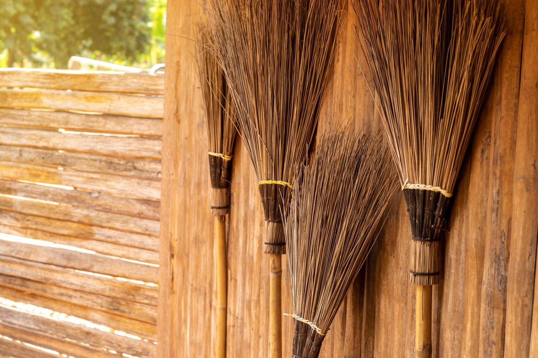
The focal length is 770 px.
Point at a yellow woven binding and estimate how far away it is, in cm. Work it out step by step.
Location: (275, 182)
Endpoints: (256, 183), (292, 186)
Size in pixels = sqrt((292 - 256)^2 + (186 - 183)^2) = 36 px
True size ≈ 7.5 cm
Distance = focal length * true size / size in pixels = 770 * 7.5 / 36 = 160.4 cm
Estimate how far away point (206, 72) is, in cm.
175.5
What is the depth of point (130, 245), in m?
2.324
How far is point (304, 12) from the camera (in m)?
1.525
